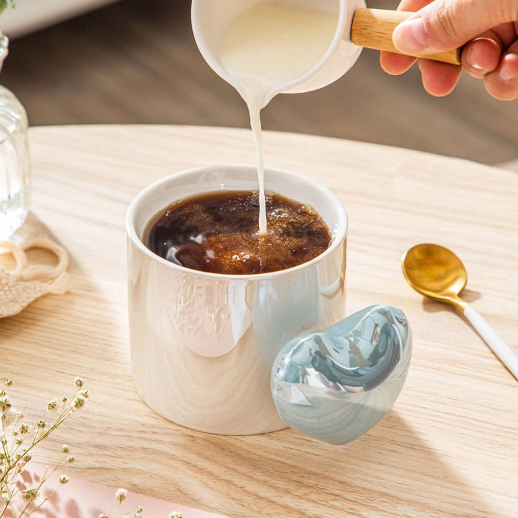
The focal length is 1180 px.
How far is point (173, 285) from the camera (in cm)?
42.3
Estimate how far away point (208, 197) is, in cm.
47.7
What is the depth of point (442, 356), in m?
0.484
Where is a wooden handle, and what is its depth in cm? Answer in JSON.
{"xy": [383, 30], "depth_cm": 46.8}
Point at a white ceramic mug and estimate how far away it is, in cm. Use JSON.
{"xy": [225, 312], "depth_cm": 42.2}
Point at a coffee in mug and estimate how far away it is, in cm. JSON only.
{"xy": [236, 233], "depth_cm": 45.7}
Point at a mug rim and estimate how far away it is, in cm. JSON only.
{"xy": [232, 276], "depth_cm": 41.6}
